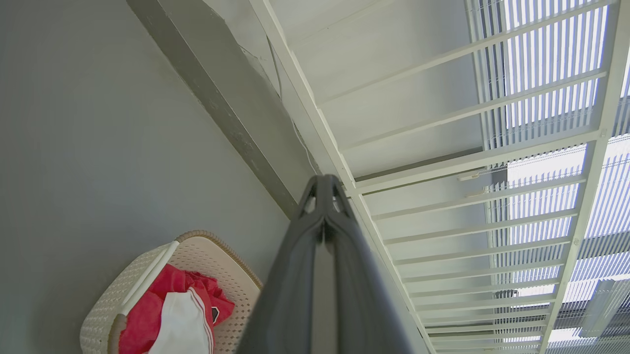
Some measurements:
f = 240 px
Seen from the camera, the basket @ (202, 256) lies at a depth of 463 millimetres.
Seen from the camera, the spot at (135, 110) lies at a depth of 499 millimetres.
Seen from the camera, the spot at (225, 128) lies at a depth of 715 millimetres.
